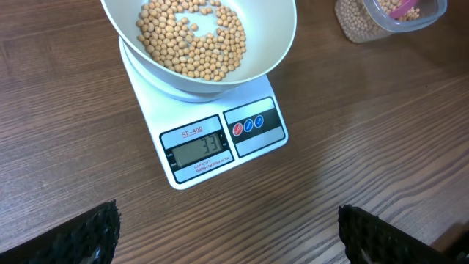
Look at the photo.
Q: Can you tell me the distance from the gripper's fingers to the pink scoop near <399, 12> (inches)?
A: about 15.2 in
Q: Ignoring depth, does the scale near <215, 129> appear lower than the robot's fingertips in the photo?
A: no
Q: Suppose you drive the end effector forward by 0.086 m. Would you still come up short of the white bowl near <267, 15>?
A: yes
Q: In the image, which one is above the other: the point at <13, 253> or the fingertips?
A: the fingertips
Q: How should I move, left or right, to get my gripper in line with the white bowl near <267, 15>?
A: right
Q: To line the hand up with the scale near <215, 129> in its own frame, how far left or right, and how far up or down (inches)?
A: left 0.8 in, then down 1.6 in
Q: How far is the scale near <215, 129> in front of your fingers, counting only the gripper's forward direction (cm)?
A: about 16.6 cm
